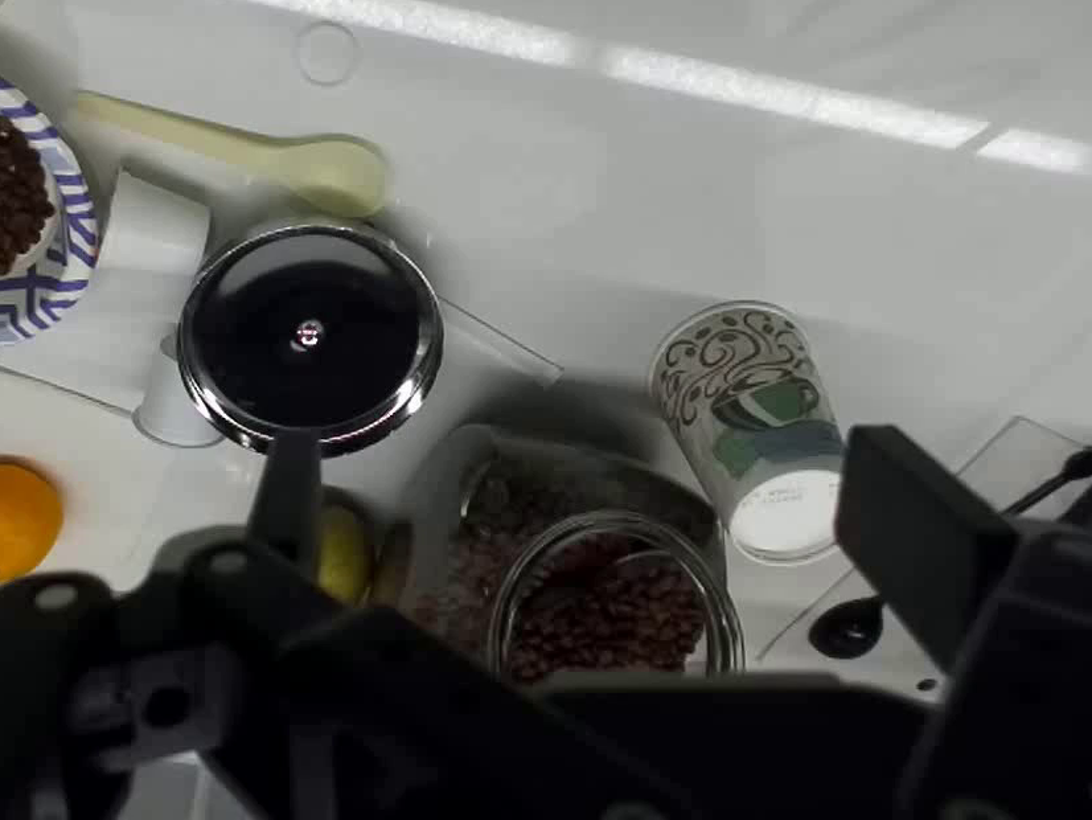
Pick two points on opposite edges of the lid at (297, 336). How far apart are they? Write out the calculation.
True span ≈ 12.7 cm
Endpoints: (180, 330), (440, 344)
Apparent span = √((440 - 180)² + (344 - 330)²) = 260 px
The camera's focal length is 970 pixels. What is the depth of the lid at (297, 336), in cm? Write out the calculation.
Depth = focal length × true span / apparent span = 970 × 12.7 / 260 = 47.4 cm
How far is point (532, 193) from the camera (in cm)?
46.6
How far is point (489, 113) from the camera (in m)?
0.44
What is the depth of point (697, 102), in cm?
44.0
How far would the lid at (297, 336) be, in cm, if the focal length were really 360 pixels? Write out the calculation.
Depth = focal length × true span / apparent span = 360 × 12.7 / 260 = 17.6 cm
